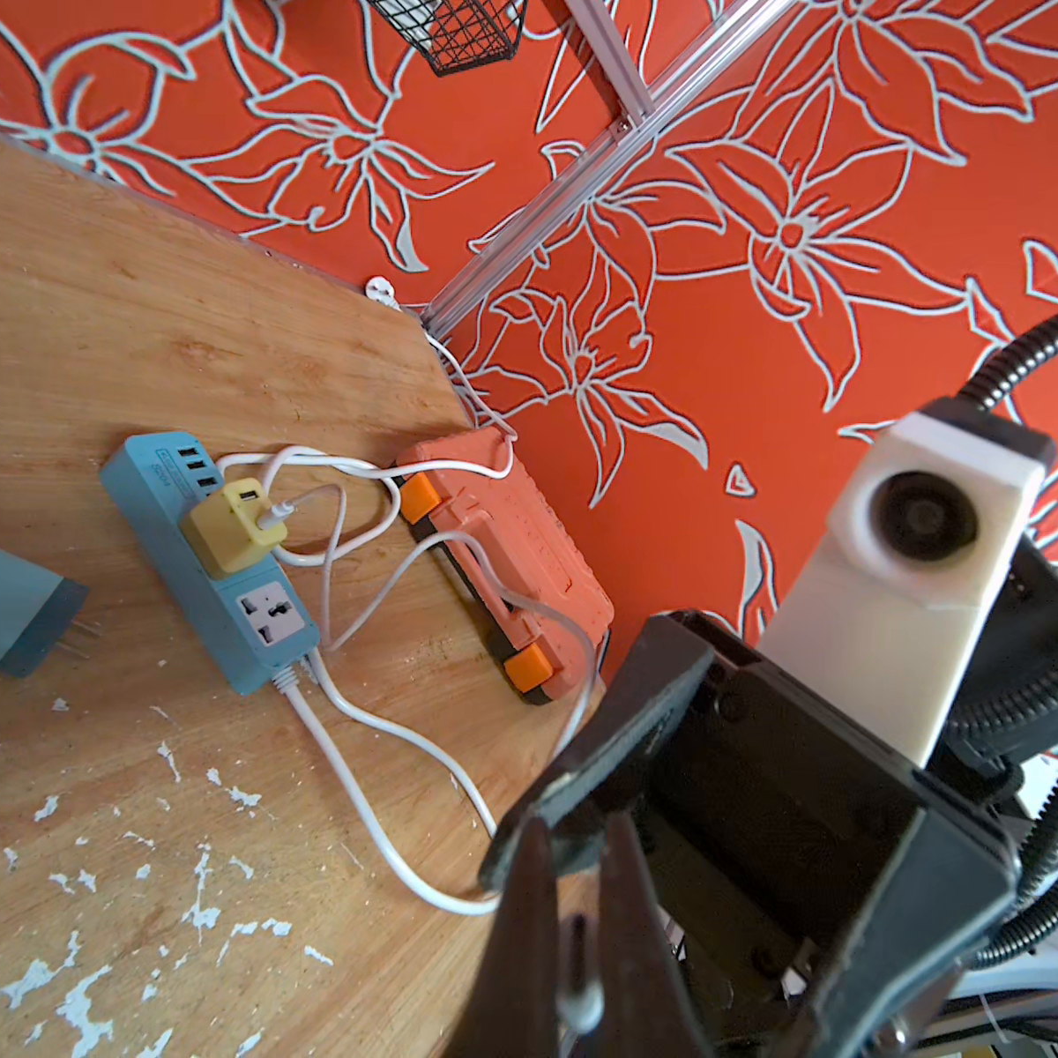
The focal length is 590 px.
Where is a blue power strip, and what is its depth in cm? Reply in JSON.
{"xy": [244, 611], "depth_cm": 36.0}
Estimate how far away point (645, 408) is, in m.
0.800
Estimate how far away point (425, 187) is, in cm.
72.3
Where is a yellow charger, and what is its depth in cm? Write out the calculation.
Location: (227, 538)
Edge pixels: (194, 553), (268, 506)
Size in the image = √((268 - 194)² + (553 - 506)²) = 88 px
True size ≈ 5.0 cm
Distance from the camera = focal length · true size / size in the image = 590 · 5.0 / 88 = 33.5 cm
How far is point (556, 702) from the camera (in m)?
0.626
